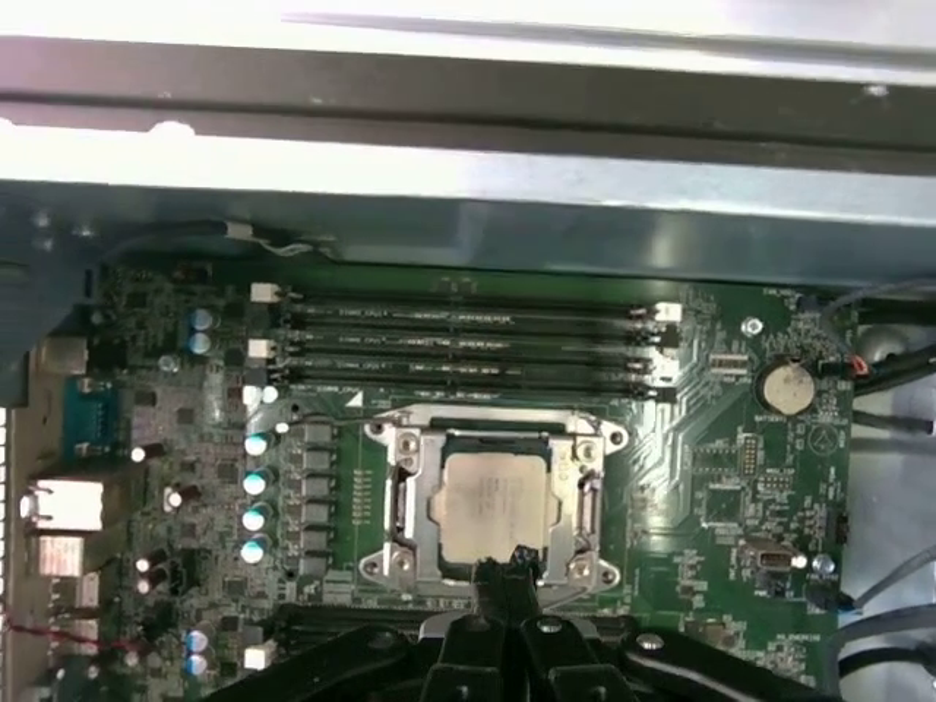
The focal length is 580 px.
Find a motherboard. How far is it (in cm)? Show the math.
Location: (307, 438)
Edges: (33, 484), (847, 462)
Span in the image = sqrt((847 - 33)^2 + (484 - 462)^2) = 814 px
Real span ≈ 30.7 cm
Depth = focal length * real span / span in the image = 580 * 30.7 / 814 = 21.9 cm
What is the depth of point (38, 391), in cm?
20.1
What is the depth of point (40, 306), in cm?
16.5
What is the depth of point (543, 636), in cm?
10.8
